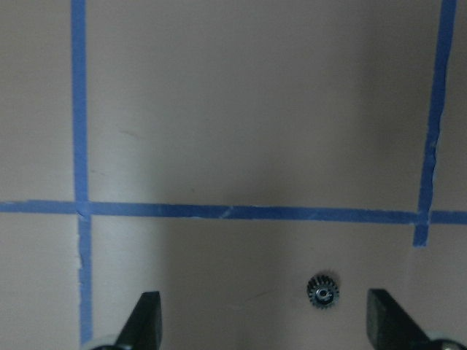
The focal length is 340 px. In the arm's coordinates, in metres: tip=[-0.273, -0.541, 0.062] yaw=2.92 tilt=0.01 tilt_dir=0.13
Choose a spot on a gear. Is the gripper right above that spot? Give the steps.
Gear: pixel (322, 289)
Spot straight below the gripper: (255, 241)
Gap right in the image ≈ 0.048 m
Gap up in the image ≈ -0.035 m
Image right, in the arm's axes = (cos(yaw), sin(yaw)) = (cos(2.92), sin(2.92)) = (-0.976, 0.220)
Image up, in the arm's axes = (-sin(yaw), cos(yaw)) = (-0.220, -0.976)
Move = gap right * image right + gap up * image up = 0.048 * (-0.976, 0.220) + (-0.035) * (-0.220, -0.976) = (-0.039, 0.045) m
New position = tip + move = (-0.273, -0.541) + (-0.039, 0.045) = (-0.312, -0.496) m
Distance to move = sqrt((-0.039)^2 + 0.045^2) = 0.060 m
Lined up (within 0.02 m)? 0.060 >= 0.02, so no
